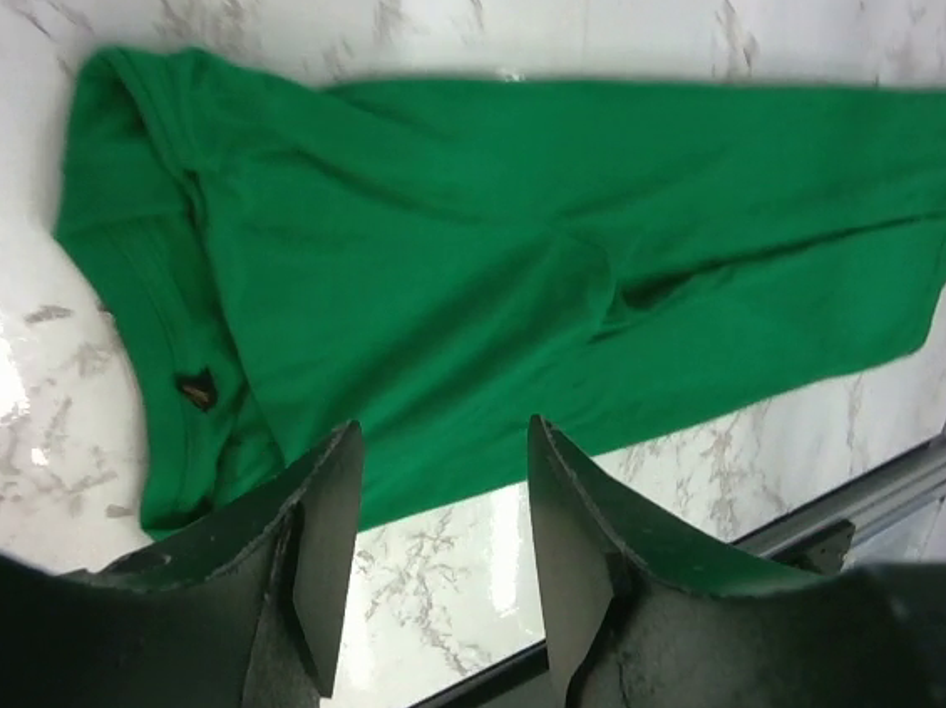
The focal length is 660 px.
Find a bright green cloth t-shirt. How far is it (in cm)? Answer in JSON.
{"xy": [432, 260], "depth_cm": 29.3}
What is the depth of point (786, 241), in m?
0.42
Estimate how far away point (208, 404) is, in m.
0.27
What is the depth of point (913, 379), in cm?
60.7
